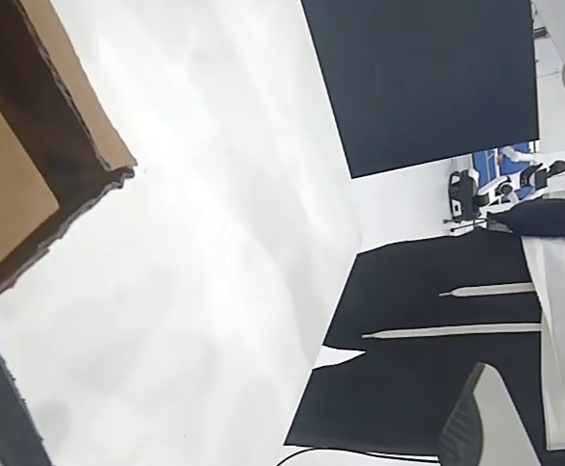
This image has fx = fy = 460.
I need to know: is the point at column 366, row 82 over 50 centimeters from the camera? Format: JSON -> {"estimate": true}
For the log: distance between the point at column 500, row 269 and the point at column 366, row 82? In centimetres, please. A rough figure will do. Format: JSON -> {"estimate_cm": 56}
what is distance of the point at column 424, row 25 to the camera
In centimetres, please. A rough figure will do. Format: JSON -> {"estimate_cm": 101}
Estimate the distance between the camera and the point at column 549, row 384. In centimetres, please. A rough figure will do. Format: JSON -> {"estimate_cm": 61}
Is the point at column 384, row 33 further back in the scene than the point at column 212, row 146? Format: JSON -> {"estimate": true}
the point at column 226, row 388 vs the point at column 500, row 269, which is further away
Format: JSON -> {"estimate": "point at column 500, row 269"}
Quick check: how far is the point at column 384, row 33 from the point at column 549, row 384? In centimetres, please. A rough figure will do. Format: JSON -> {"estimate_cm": 74}
